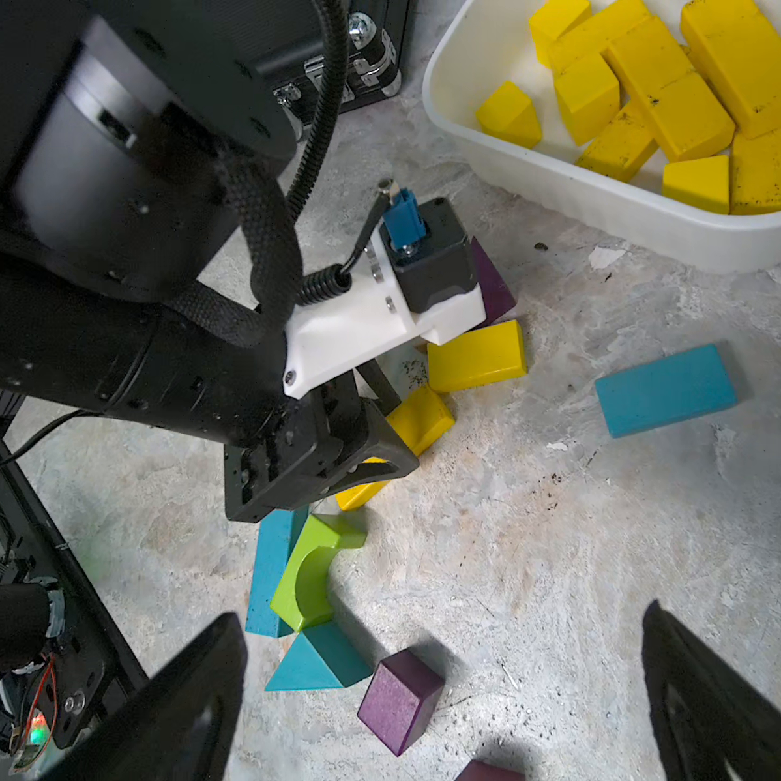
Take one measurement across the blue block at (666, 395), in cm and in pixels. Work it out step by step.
Real size ≈ 3.1 cm
Edge pixels: (656, 361), (675, 422)
Apparent size = √((675 - 656)² + (422 - 361)²) = 64 px
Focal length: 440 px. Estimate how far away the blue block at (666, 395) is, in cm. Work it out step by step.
Distance from the camera = focal length × real size / apparent size = 440 × 3.1 / 64 = 21.3 cm
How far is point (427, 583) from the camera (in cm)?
26.3
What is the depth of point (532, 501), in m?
0.251
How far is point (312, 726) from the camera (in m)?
0.268
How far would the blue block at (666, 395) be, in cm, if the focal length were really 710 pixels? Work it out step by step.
Distance from the camera = focal length × real size / apparent size = 710 × 3.1 / 64 = 34.4 cm
